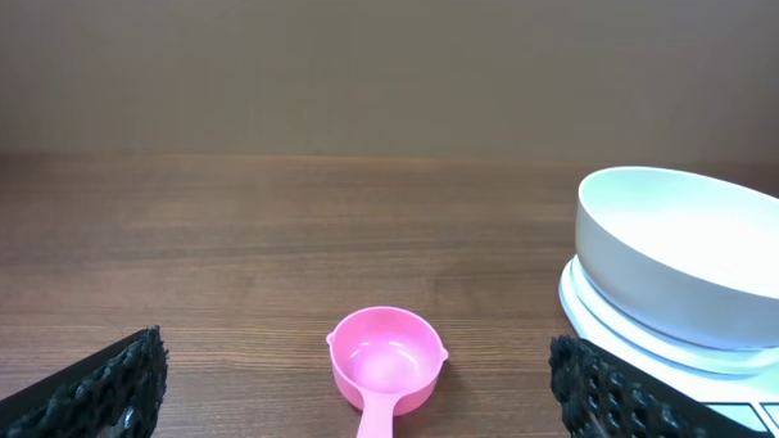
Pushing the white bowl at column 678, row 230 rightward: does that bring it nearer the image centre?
no

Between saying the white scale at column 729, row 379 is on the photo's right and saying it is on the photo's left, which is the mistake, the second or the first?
the second

